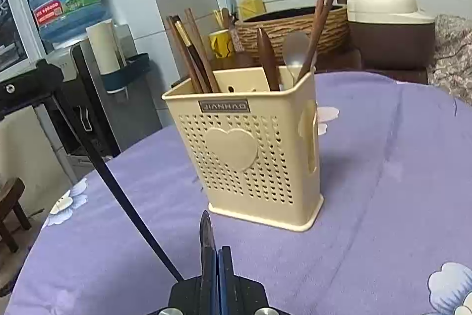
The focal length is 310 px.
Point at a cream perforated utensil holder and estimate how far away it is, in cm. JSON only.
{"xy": [252, 141], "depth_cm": 27.1}
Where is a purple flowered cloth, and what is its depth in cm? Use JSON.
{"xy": [444, 226], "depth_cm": 24.6}
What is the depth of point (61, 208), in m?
0.486
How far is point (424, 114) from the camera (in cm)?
41.1
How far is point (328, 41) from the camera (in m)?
0.762
